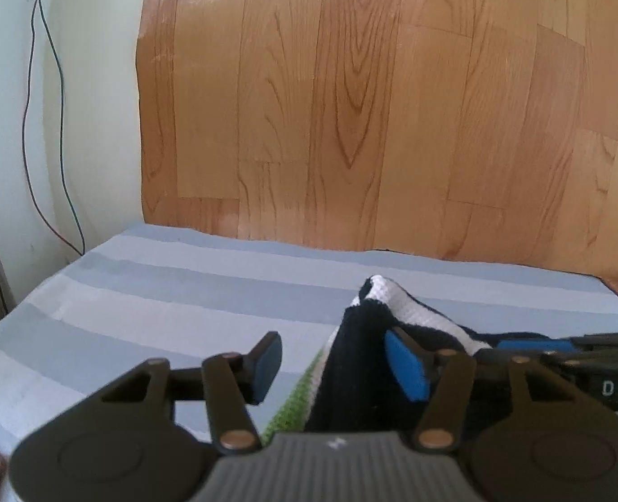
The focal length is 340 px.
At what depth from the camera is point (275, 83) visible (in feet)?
1.171

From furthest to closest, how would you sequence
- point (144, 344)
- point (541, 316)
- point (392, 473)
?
point (541, 316) > point (144, 344) > point (392, 473)

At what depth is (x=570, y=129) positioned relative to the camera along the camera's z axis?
32.2 centimetres

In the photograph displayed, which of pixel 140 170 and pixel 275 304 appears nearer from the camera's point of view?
pixel 275 304

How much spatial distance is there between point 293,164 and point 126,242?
23.9 cm

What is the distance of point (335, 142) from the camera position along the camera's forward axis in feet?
1.256

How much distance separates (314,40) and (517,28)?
25.0 centimetres

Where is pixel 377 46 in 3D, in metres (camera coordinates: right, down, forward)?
(0.073, -0.234, 0.326)

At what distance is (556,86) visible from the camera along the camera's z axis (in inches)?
11.91

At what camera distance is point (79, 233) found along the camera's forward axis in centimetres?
46.4

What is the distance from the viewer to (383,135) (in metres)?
0.372

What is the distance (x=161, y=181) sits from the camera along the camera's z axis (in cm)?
42.3

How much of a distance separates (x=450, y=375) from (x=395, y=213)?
1.131 feet

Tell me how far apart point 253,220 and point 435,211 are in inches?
9.19

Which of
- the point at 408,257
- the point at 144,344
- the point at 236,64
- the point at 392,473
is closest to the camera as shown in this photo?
the point at 392,473

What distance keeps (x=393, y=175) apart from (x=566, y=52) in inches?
11.89

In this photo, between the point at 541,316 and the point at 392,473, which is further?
the point at 541,316

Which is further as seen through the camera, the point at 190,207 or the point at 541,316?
the point at 190,207

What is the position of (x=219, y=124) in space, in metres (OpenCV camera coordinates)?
(-0.113, -0.156, 0.385)

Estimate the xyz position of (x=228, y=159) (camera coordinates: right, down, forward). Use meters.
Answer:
(-0.102, -0.115, 0.404)

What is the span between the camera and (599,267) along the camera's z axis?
38.3cm

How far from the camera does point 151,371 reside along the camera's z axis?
8.4 cm

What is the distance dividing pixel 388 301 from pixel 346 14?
0.329m
